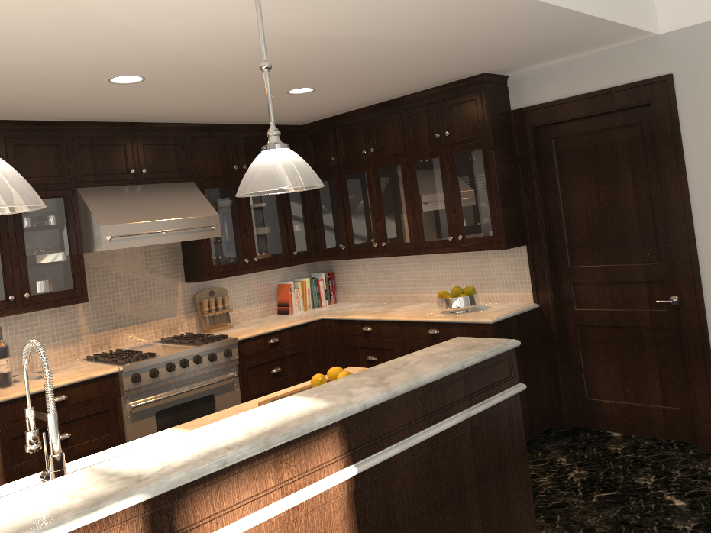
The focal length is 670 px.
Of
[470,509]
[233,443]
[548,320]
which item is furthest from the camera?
[548,320]

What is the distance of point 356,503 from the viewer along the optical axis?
7.30 feet

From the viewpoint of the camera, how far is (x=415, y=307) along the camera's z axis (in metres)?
5.54

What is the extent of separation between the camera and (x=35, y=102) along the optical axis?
153 inches

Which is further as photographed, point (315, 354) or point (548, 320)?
point (315, 354)

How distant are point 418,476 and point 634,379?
9.10ft

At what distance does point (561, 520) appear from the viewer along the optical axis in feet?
12.0

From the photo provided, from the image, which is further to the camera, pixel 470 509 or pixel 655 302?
pixel 655 302

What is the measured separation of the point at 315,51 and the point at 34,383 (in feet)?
8.81

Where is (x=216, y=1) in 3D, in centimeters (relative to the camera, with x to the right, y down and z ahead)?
(-55, -103, 255)

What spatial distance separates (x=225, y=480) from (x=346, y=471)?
44 centimetres

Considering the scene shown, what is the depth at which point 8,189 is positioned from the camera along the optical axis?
163 centimetres

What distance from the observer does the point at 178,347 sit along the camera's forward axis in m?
5.00

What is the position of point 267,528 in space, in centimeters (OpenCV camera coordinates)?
(-25, 73, 196)

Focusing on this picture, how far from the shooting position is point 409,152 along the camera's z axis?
523 cm

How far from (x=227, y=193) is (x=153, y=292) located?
3.20 ft

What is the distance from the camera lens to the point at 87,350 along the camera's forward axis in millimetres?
4954

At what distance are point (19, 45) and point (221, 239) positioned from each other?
2.77m

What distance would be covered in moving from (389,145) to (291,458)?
3.71 m

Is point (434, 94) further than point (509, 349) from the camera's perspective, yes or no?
Yes

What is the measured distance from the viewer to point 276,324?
5.56m

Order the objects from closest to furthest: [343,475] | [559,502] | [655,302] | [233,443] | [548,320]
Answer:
[233,443] < [343,475] < [559,502] < [655,302] < [548,320]

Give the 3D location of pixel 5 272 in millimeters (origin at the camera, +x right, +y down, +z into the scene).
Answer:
(-2219, 39, 4288)
